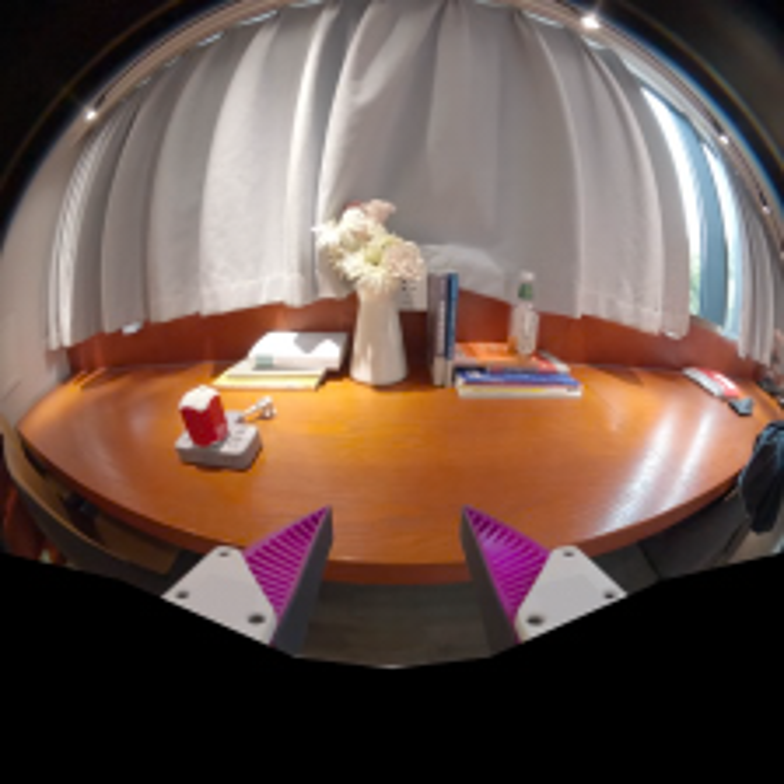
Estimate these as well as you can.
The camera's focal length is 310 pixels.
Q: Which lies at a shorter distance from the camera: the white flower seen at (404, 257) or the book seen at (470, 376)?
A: The white flower
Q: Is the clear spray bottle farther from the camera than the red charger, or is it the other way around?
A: The clear spray bottle
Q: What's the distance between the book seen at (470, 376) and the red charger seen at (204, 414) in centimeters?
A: 49.1 cm
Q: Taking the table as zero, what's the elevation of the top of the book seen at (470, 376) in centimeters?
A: 3.2 cm
